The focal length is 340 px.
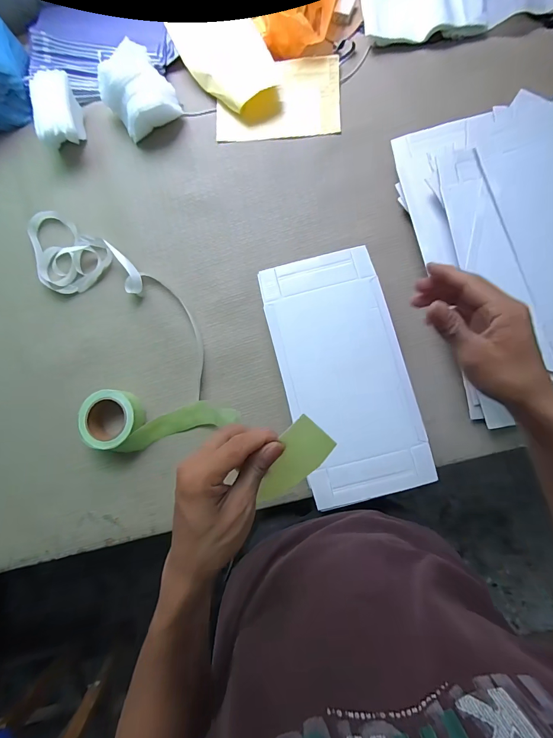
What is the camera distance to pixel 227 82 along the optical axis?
2.372ft

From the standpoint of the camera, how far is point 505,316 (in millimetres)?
287

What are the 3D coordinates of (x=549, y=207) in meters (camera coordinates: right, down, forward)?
(0.443, -0.262, 0.552)

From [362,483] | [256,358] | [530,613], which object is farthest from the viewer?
[530,613]

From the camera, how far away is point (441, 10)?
0.713m

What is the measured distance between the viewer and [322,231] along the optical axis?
0.720m

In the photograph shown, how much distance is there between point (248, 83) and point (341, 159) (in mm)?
254

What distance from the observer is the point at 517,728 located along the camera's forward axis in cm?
17.8

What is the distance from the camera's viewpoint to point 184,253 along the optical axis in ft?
2.366

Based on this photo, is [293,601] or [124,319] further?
[124,319]

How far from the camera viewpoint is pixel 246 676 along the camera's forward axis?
0.253 m

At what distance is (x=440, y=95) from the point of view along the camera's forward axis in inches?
30.41

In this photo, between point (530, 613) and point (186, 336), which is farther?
point (530, 613)

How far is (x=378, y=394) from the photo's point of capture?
0.570 metres

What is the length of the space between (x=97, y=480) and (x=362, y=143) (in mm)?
884

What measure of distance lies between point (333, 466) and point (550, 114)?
0.728 metres

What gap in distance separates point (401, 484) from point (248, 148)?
0.748 metres

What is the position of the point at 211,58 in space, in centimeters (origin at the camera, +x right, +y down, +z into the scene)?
(-14.0, -66.3, 72.8)

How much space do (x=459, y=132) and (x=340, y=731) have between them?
0.828 metres

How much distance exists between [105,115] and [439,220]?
75.8 cm

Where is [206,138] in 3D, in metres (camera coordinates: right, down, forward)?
(-0.156, -0.511, 0.755)

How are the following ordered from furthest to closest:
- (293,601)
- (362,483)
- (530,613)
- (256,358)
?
1. (530,613)
2. (256,358)
3. (362,483)
4. (293,601)

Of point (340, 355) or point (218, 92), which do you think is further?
point (218, 92)
